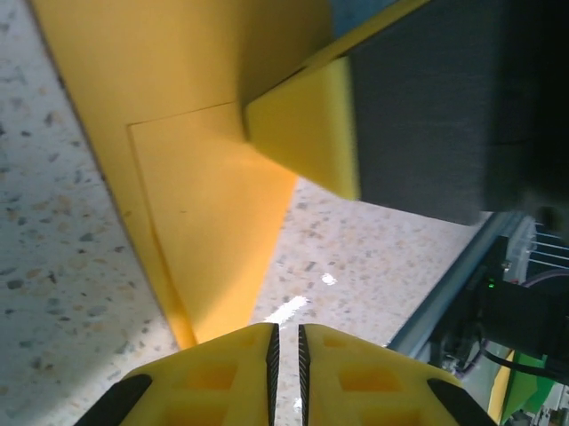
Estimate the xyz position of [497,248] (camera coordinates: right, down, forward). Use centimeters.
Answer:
(23.9, 4.0, 38.6)

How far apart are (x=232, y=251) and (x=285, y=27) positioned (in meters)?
0.077

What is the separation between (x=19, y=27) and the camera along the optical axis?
6.6 centimetres

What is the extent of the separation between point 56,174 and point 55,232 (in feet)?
0.043

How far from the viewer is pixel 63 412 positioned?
0.283 feet

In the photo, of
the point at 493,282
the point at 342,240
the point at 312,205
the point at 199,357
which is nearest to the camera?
the point at 199,357

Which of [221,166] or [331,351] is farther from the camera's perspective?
[221,166]

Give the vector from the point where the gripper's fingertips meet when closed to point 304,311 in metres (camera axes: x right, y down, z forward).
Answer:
(0.008, 0.010, 0.060)

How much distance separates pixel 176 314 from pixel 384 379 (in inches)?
2.56

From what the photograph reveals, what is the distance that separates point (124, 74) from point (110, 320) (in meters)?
0.063

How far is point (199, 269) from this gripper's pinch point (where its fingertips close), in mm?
36

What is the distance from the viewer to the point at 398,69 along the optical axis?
7.5cm

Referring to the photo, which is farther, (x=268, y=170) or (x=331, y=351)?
(x=268, y=170)

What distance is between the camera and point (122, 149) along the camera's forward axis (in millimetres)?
84

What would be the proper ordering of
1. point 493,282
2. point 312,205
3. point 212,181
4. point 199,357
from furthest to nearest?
point 493,282
point 312,205
point 212,181
point 199,357

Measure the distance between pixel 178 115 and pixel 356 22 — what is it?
0.299 feet

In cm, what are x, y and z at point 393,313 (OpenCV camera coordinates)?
(7.1, 6.6, 22.6)

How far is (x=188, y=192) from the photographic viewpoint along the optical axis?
3.93 inches

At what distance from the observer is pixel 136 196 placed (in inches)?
3.50

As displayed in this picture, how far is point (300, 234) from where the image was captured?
5.53 inches

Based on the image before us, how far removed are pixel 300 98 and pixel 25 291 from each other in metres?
0.077

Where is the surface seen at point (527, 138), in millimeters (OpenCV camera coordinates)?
(61, -19, 85)

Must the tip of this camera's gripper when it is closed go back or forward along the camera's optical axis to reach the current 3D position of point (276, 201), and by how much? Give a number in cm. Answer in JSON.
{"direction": "forward", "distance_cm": 3.3}

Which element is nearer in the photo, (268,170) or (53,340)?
(53,340)

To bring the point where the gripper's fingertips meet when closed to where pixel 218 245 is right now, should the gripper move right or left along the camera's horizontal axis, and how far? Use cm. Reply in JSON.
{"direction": "left", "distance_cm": 2.3}

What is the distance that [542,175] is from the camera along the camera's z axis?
8.8 centimetres

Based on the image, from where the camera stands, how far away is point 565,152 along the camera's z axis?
0.269 feet
